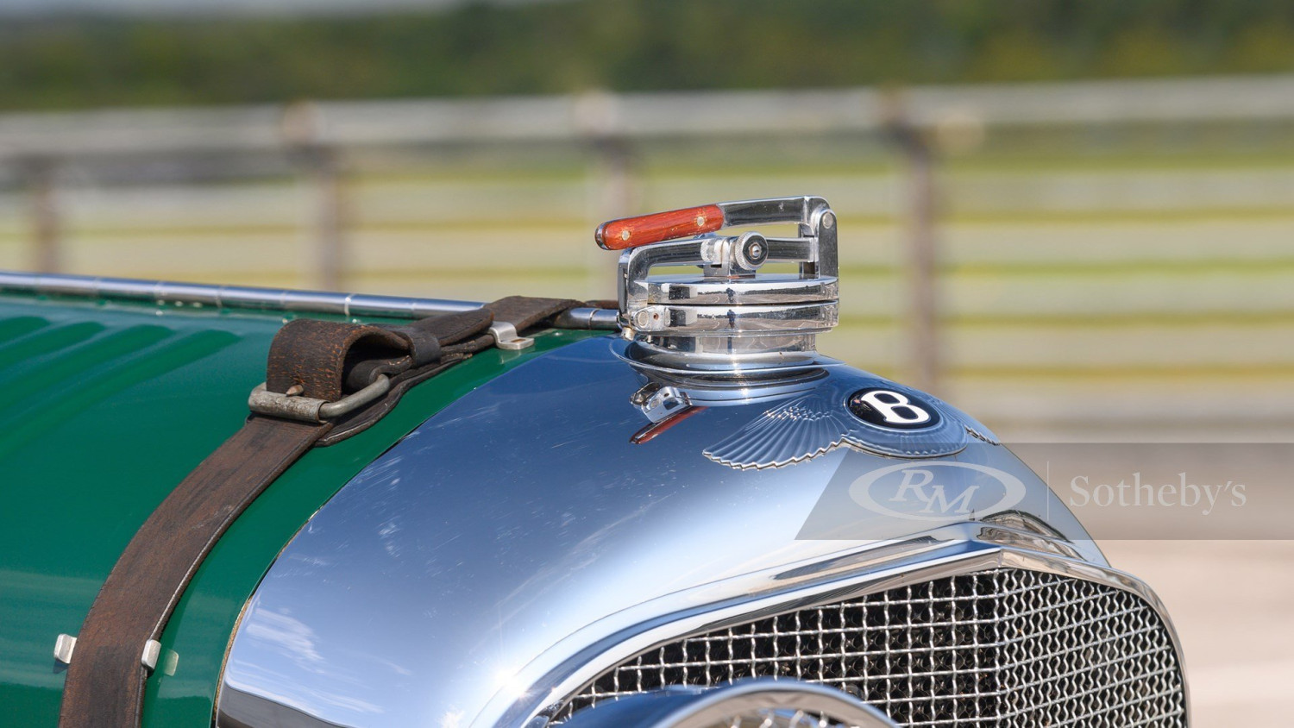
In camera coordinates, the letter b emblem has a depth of 44 in.
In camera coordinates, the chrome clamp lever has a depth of 44 in.
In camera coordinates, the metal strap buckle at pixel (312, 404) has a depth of 45 in.
